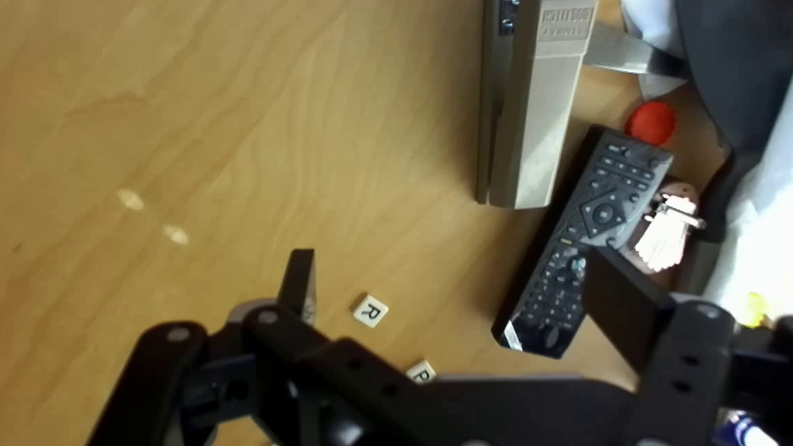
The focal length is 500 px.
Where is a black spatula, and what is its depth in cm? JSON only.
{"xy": [735, 40], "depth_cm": 30.4}
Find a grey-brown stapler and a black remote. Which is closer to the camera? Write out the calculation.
Grey-brown stapler: at (543, 95), depth ≈ 28.6 cm
Black remote: at (568, 261), depth ≈ 33.3 cm
Depths: 28.6 < 33.3
Answer: grey-brown stapler
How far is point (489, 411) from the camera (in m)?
0.09
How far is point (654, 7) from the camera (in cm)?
30.1
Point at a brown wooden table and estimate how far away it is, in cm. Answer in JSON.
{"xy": [225, 124], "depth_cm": 29.7}
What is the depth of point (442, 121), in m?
0.32
